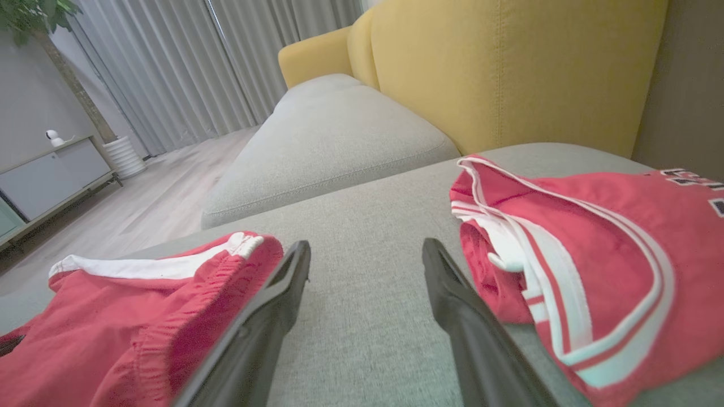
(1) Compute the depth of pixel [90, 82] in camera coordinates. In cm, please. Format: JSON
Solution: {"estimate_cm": 279.6}
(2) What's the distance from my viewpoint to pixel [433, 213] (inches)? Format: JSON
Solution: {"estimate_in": 10.4}
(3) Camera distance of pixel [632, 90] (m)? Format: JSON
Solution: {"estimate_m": 0.444}
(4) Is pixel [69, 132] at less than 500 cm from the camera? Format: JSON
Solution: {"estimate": true}
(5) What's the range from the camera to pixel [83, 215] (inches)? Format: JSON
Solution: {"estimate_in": 80.8}
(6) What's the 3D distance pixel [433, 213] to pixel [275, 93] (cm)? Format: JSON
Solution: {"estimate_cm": 356.8}
